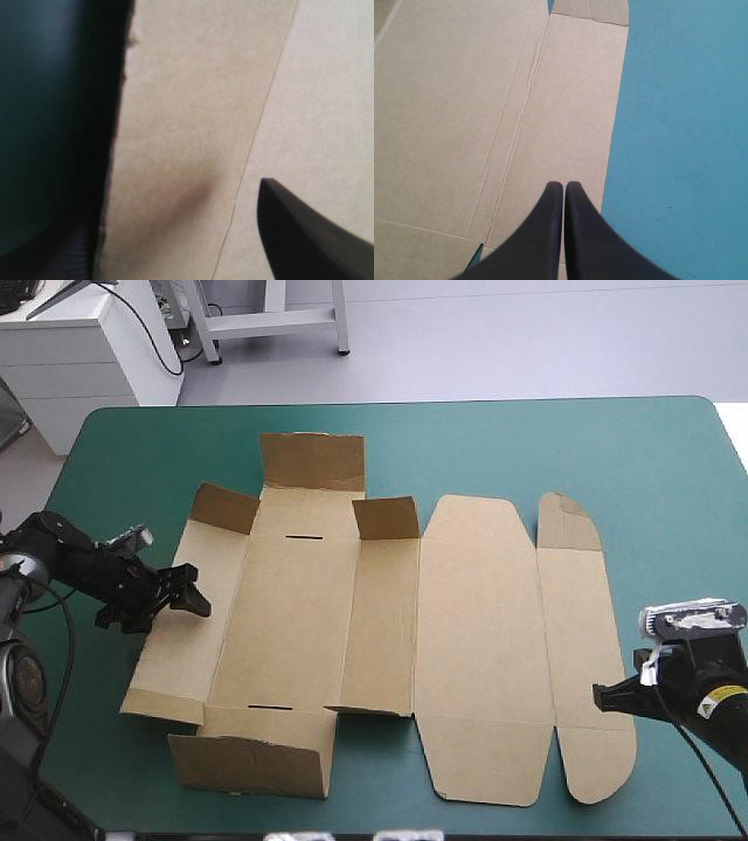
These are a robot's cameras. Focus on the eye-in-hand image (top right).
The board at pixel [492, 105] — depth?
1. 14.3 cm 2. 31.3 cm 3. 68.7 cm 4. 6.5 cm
2
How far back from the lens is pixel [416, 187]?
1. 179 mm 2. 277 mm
2
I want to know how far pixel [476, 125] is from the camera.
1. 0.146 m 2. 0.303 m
2
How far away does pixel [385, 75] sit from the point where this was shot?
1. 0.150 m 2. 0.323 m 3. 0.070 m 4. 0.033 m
2
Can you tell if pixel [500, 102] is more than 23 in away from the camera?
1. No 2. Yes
1
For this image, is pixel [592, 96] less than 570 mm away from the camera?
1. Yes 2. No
1
